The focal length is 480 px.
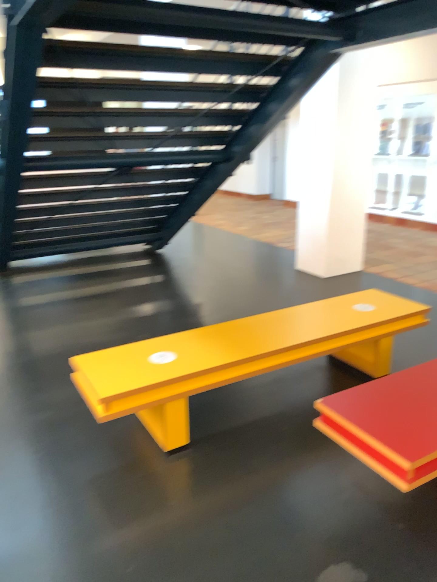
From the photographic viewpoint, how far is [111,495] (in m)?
2.20

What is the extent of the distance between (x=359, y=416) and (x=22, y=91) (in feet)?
8.68

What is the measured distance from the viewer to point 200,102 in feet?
12.8

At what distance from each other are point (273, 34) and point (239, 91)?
94 centimetres

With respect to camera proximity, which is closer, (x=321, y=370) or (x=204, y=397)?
(x=204, y=397)

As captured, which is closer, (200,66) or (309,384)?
(309,384)

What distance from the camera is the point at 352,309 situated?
3.27 meters

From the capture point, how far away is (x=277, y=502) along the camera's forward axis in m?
2.14

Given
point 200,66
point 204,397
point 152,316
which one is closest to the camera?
point 204,397

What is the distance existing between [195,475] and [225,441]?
1.03 feet

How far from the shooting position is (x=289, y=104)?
3.85 metres

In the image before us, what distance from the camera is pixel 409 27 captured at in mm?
2859

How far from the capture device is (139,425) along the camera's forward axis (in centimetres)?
273

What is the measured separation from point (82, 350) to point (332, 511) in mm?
2260

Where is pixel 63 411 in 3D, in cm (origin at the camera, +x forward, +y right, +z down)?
(286, -91, 76)

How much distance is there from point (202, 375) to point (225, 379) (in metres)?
0.14

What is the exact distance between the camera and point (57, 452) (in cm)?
250

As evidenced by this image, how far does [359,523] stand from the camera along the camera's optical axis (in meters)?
2.02

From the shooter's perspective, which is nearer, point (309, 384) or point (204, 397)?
point (204, 397)

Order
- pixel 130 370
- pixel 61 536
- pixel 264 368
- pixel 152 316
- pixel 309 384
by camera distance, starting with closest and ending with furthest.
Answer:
1. pixel 61 536
2. pixel 130 370
3. pixel 264 368
4. pixel 309 384
5. pixel 152 316

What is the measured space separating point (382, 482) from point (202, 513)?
2.83 feet

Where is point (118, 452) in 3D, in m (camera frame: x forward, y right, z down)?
(2.50, -0.51, 0.87)

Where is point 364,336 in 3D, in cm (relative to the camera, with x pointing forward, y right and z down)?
(299, 91, 32)
